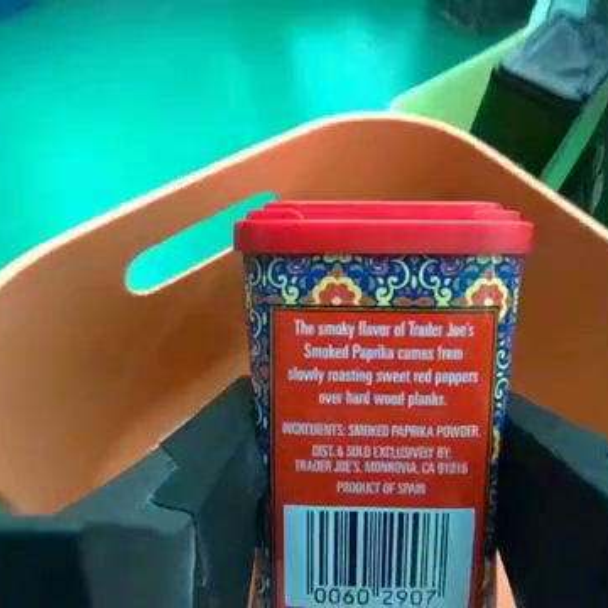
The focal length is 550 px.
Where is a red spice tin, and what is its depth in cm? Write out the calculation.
Location: (384, 406)
Edge pixels: (257, 404), (505, 404)
Apparent span = 505 - 257 = 248 px
Physical span ≈ 3.6 cm
Depth = focal length * physical span / apparent span = 550 * 3.6 / 248 = 8.0 cm
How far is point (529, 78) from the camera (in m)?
0.168
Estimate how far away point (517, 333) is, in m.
0.164
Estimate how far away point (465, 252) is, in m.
0.075
